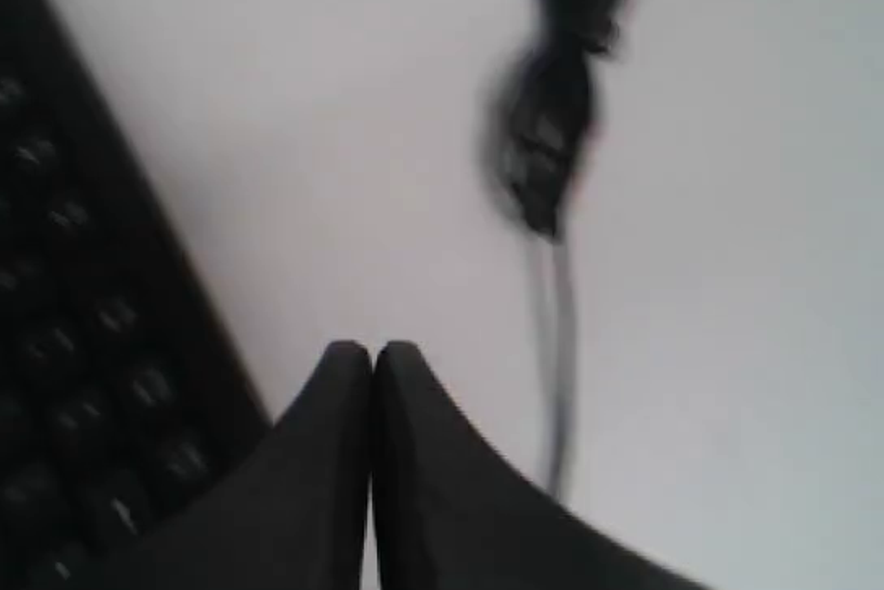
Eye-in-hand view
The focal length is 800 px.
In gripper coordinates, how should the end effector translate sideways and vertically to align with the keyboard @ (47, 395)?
Left 7.9 cm, down 3.8 cm
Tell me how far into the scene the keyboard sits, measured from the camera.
20.1 cm
